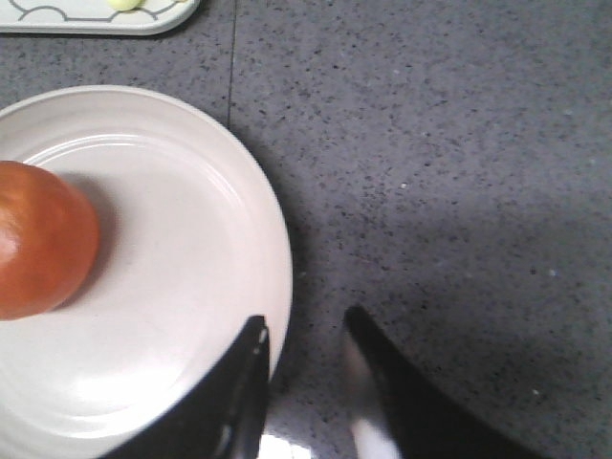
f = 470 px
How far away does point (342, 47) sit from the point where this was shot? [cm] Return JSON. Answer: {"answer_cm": 27.3}
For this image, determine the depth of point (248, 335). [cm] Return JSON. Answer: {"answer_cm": 9.8}
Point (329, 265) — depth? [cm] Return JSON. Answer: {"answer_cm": 23.7}
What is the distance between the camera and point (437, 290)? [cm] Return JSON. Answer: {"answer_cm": 23.0}
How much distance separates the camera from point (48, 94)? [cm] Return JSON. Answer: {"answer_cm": 24.2}
